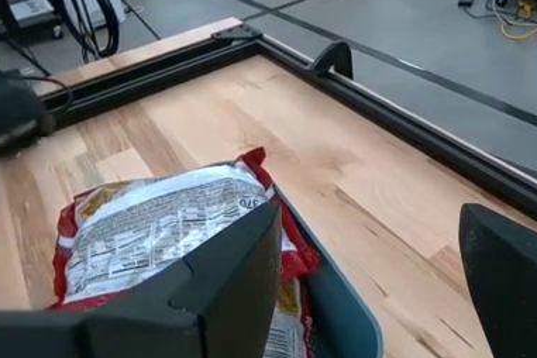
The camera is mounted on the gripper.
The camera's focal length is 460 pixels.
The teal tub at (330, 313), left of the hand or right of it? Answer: left
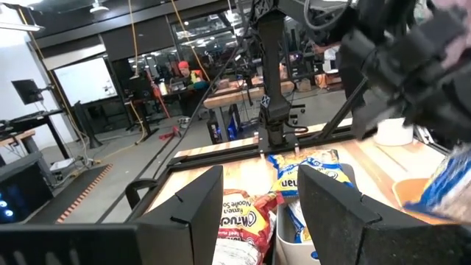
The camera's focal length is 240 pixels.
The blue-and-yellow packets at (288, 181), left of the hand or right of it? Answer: right
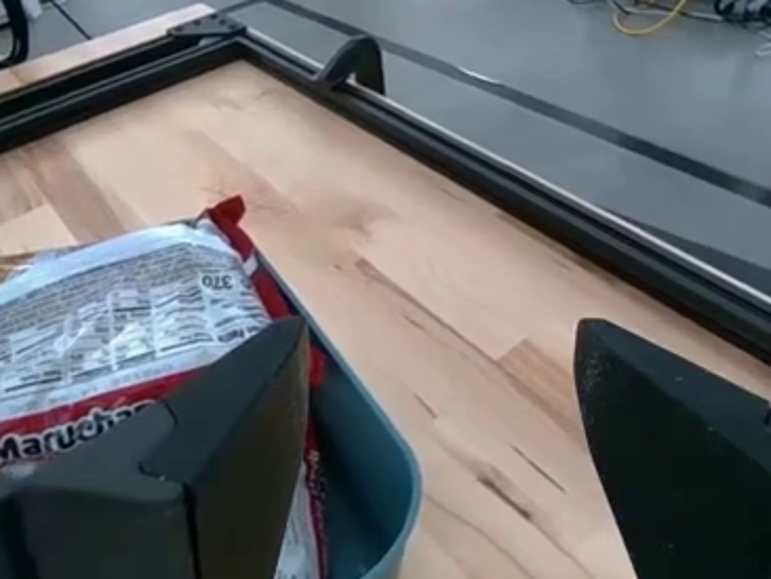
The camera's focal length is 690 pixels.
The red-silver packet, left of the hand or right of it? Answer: left
